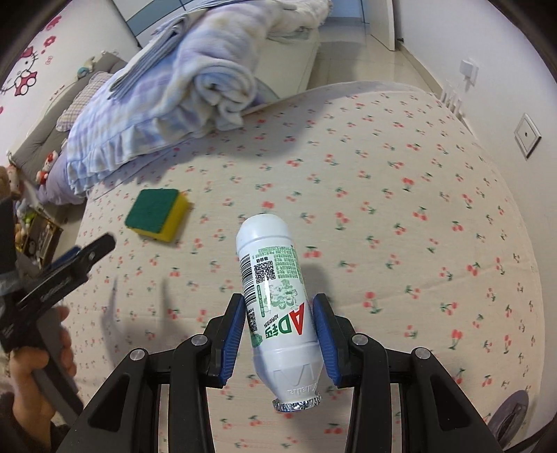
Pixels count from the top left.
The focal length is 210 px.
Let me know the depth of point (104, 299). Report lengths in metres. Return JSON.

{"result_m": 0.235}

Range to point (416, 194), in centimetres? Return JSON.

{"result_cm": 18.3}

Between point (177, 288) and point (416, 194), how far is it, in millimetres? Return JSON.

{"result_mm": 270}

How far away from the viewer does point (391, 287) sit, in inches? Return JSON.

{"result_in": 6.3}

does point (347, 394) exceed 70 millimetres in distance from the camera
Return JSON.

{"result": true}

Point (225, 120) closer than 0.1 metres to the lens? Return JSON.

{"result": false}

